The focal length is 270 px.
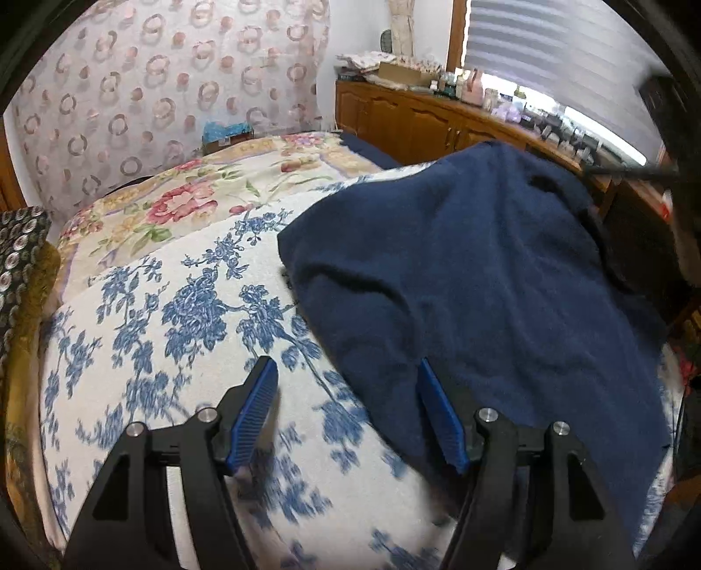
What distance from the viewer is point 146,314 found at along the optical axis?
0.471ft

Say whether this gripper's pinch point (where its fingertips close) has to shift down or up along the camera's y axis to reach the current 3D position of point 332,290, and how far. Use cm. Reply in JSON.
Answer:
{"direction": "up", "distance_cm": 3.5}

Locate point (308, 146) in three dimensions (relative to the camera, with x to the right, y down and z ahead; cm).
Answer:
(-17.8, -62.6, 104.4)

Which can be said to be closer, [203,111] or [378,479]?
[378,479]

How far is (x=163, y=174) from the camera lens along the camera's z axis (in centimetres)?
88.1

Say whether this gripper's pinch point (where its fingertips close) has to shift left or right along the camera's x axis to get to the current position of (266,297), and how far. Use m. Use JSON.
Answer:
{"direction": "left", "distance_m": 0.050}

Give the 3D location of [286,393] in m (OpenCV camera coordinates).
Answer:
(-0.030, 0.049, 0.121)

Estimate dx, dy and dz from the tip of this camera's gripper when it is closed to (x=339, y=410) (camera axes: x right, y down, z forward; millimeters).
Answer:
(-4, 21, -13)

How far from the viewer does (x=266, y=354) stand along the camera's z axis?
134mm

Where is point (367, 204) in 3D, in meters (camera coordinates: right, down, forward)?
(0.010, -0.045, 0.137)

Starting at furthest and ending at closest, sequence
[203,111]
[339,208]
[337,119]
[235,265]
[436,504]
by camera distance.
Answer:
[337,119], [203,111], [235,265], [339,208], [436,504]

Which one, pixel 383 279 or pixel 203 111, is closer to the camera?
pixel 383 279

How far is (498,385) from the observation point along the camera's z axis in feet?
0.359

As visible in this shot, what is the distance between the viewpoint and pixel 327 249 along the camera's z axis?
0.455ft

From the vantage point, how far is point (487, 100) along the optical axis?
3.487ft

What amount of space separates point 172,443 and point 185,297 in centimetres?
11.6

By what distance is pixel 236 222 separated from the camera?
0.209m

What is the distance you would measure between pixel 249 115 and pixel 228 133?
221 millimetres

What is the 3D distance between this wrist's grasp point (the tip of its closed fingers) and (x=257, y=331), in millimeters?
54

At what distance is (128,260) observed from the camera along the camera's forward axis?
54.5 cm

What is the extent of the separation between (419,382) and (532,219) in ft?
0.457

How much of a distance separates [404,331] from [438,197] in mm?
87

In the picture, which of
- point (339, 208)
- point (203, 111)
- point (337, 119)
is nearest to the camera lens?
point (339, 208)

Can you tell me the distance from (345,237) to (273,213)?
111 mm

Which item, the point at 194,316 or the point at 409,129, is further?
the point at 409,129

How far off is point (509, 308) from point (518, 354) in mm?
25

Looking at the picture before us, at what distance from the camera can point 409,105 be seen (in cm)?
124.2
